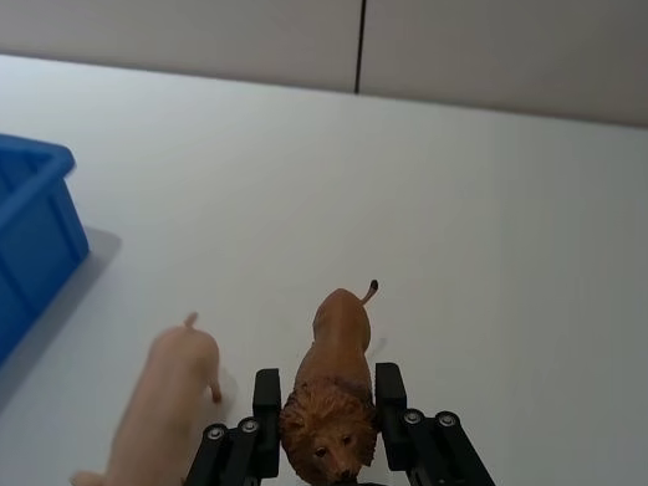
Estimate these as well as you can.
Which of the two, pixel 638,354 or the pink pig doll at 168,414, is further from the camera?
=> pixel 638,354
Of the two, pixel 212,358 and pixel 550,362, which is closest to the camera?
=> pixel 212,358
Is pixel 167,276 farther from the camera than pixel 474,122?
=> no
Of pixel 585,27 and pixel 393,317, which sits deeper in the scene?
=> pixel 585,27
Distance between pixel 585,27 and the pink pig doll at 168,414 please
Give it in cm.
=> 43.0 centimetres
For the log: distance between pixel 550,362 and pixel 393,317 in cm?
=> 8.7 centimetres
